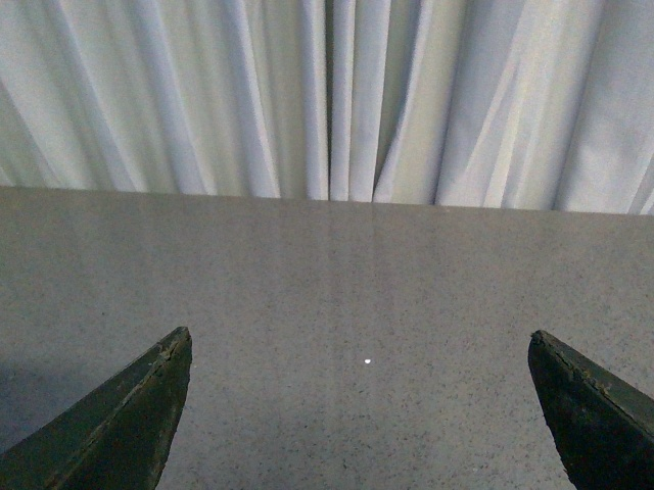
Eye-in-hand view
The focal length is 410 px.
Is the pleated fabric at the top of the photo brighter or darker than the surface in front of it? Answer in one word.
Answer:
Brighter
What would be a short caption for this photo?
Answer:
Open gripper over an empty surface
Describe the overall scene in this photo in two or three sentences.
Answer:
A plain, speckled grey-brown surface fills most of the view, with a pale, pleated curtain hanging behind it. Two dark, ridged gripper fingers reach in from the lower left and lower right. Nothing is held between them, and the surface is bare apart from a tiny white speck.
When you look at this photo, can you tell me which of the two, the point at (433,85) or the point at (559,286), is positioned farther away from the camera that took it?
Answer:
point at (433,85)
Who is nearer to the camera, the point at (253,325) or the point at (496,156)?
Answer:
point at (253,325)
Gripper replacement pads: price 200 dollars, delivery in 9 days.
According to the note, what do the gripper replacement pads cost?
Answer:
200 dollars
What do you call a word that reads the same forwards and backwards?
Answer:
A palindrome
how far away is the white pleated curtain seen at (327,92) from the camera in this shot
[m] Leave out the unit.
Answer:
0.601
